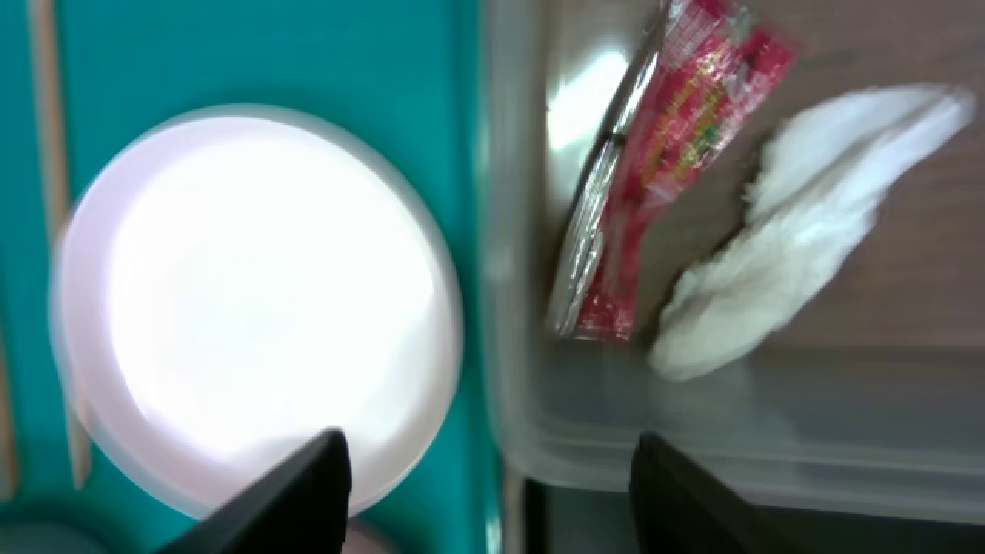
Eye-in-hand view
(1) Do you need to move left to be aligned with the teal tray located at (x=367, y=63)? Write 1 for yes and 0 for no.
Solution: 1
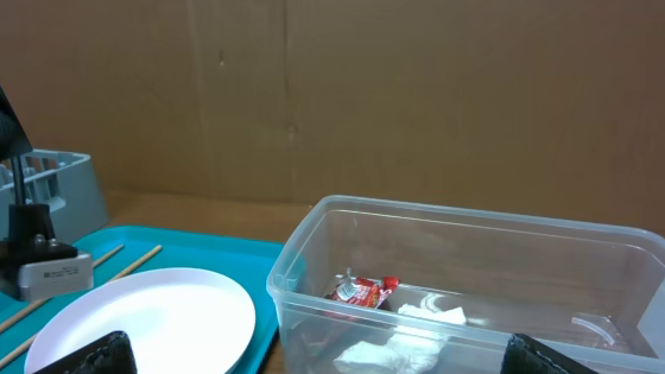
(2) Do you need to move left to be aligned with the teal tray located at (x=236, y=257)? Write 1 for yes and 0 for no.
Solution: 1
